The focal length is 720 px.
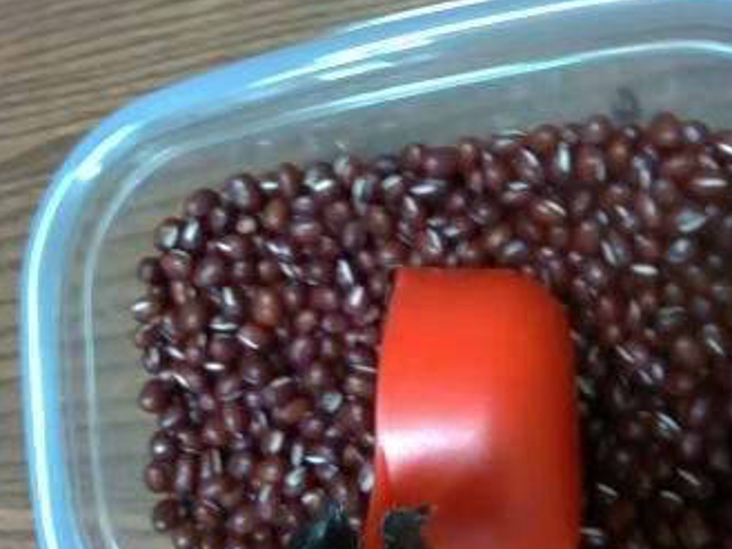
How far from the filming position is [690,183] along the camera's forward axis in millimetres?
134

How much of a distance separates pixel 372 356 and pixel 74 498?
6.4cm

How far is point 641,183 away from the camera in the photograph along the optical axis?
13.8 cm

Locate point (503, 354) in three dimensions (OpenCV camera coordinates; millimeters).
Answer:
(23, 14, 121)

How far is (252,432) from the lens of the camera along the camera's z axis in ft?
0.52

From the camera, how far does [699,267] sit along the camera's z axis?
13.5 centimetres

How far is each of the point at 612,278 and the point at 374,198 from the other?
0.05 meters

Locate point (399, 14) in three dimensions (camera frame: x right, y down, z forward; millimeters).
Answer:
(9, -70, 197)

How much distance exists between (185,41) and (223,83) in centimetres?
10.5

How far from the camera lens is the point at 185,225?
15.6cm

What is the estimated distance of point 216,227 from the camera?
157 millimetres

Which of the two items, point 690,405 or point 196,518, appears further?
point 196,518

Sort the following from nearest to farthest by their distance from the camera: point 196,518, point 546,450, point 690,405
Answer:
point 546,450, point 690,405, point 196,518

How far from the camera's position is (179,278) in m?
0.16

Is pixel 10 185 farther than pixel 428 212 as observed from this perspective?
Yes

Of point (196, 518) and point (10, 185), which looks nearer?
point (196, 518)

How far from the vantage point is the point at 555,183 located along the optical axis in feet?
0.47

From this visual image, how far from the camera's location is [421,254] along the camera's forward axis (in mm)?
149

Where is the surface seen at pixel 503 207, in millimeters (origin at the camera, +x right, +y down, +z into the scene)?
(28, -14, 148)

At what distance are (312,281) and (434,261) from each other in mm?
27

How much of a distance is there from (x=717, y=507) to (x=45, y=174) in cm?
21.3

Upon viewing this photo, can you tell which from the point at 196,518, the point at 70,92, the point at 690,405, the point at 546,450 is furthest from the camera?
the point at 70,92

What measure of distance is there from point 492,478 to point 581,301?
0.152ft
